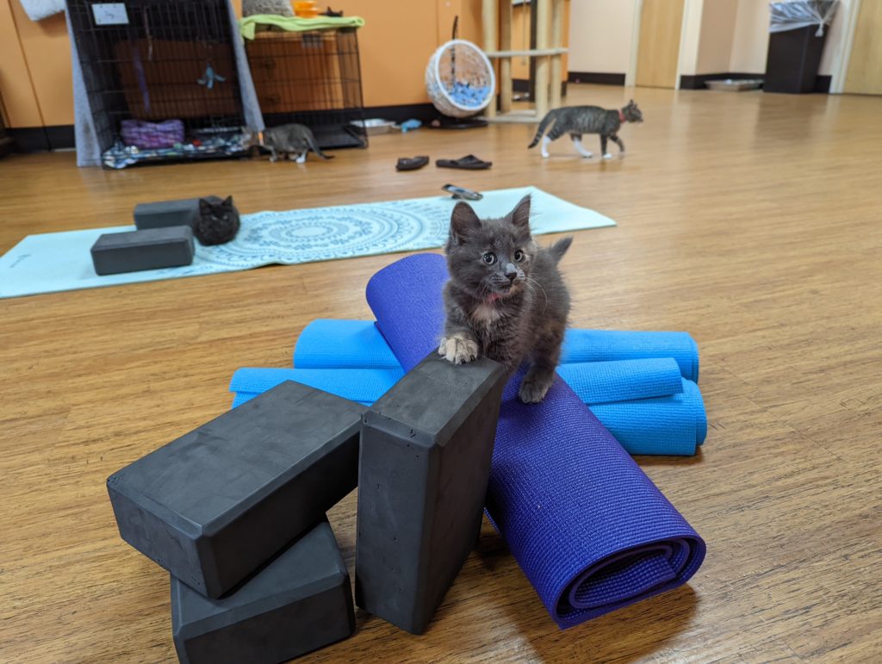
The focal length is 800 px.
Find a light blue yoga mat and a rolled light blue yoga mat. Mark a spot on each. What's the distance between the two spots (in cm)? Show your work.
Light blue yoga mat: at (384, 378), depth ≈ 111.8 cm
Rolled light blue yoga mat: at (621, 415), depth ≈ 102.7 cm
Gap in the image plane ≈ 31.3 cm
Depth gap = 111.8 - 102.7 = 9.1 cm
Distance = √(gap in the image plane² + depth gap²) = √(31.3² + 9.1²) = 32.6 cm
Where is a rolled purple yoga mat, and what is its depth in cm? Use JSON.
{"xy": [552, 476], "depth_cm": 84.2}
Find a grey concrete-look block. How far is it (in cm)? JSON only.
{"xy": [425, 486], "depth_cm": 71.5}
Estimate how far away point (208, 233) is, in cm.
190.8
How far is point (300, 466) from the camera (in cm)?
78.5
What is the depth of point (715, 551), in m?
0.880
